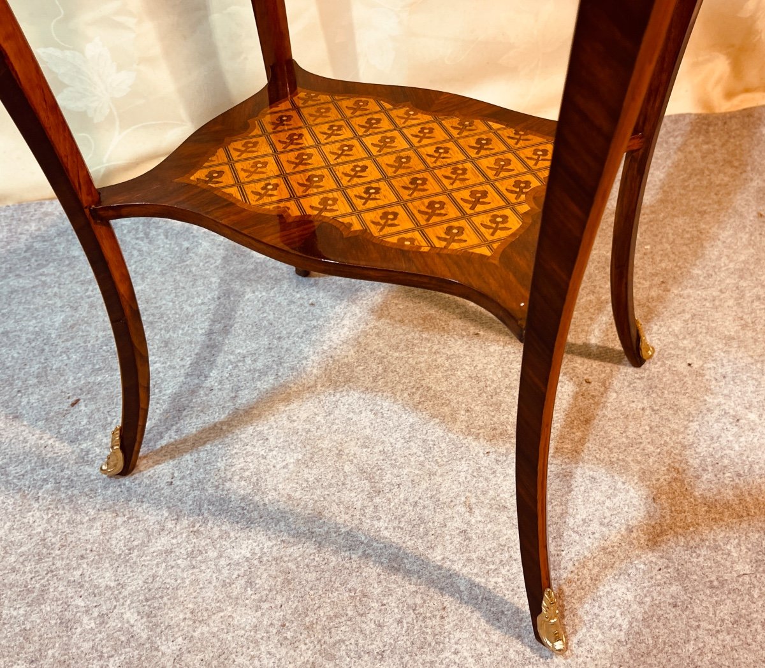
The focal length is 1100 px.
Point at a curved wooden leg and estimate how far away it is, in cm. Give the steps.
Position in the image: (537, 459)
Endpoints: (537, 297), (537, 637)
Apparent size = 637 − 297 = 340 px
True size ≈ 26.6 cm
Distance = focal length × true size ÷ apparent size = 1100 × 26.6 ÷ 340 = 86.1 cm
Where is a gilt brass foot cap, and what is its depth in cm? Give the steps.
Position in the image: (551, 623)
Endpoints: (546, 589), (556, 653)
Apparent size = √((556 − 546)² + (653 − 589)²) = 65 px
True size ≈ 5.6 cm
Distance = focal length × true size ÷ apparent size = 1100 × 5.6 ÷ 65 = 94.8 cm
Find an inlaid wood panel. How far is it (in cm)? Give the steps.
Position in the image: (382, 172)
Endpoints: (180, 178), (540, 187)
Apparent size = √((540 − 180)² + (187 − 178)²) = 360 px
True size ≈ 32.0 cm
Distance = focal length × true size ÷ apparent size = 1100 × 32.0 ÷ 360 = 97.8 cm
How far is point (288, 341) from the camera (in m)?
1.265
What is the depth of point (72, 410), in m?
1.194
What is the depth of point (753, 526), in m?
1.037
